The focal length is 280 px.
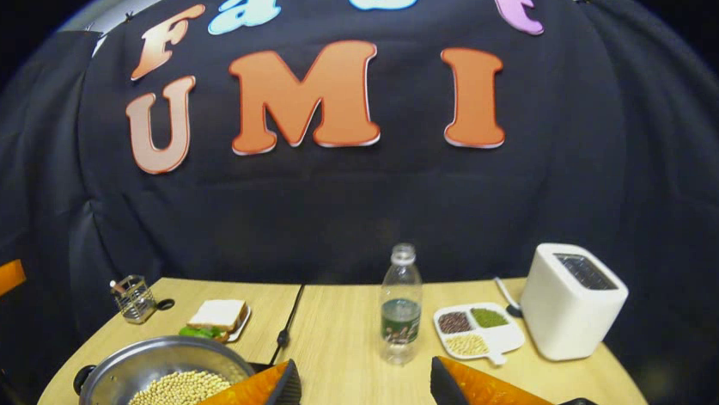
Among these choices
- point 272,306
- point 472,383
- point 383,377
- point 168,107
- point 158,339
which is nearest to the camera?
point 472,383

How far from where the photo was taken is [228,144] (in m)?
0.620

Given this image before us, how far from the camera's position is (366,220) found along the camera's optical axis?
661 mm

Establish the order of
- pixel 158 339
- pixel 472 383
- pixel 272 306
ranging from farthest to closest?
pixel 272 306, pixel 158 339, pixel 472 383

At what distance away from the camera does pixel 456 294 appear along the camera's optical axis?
1.861 ft

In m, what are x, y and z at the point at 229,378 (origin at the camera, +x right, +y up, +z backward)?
(-0.178, -0.257, -0.263)

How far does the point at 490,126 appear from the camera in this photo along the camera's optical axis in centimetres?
60.7

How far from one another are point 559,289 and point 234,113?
0.794 m

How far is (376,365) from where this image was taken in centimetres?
36.6

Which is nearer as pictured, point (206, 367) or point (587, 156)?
point (206, 367)

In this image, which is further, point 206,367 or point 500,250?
point 500,250

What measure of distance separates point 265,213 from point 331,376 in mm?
456

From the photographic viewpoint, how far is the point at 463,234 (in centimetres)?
66.8

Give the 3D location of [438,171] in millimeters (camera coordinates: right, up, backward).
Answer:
(187, 88, -636)

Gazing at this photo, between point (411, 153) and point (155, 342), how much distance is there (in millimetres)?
653

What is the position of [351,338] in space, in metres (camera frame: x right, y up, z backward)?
(-0.014, -0.275, -0.438)

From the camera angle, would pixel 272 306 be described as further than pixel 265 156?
No

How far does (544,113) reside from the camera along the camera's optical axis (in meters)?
0.587

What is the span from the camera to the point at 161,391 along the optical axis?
0.701 feet

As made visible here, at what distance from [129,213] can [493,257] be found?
113.6 centimetres

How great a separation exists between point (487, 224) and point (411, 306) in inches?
16.68

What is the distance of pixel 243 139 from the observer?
24.27 inches

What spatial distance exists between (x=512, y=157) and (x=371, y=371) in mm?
634
